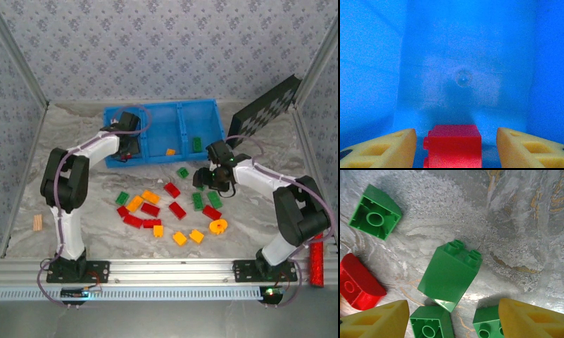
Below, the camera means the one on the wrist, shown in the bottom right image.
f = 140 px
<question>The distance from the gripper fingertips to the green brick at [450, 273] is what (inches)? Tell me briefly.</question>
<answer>0.9 inches in a straight line.</answer>
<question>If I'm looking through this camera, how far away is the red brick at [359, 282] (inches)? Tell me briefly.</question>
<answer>It's 5.5 inches away.</answer>
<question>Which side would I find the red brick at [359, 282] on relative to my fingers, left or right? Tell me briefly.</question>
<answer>I'm going with left.</answer>
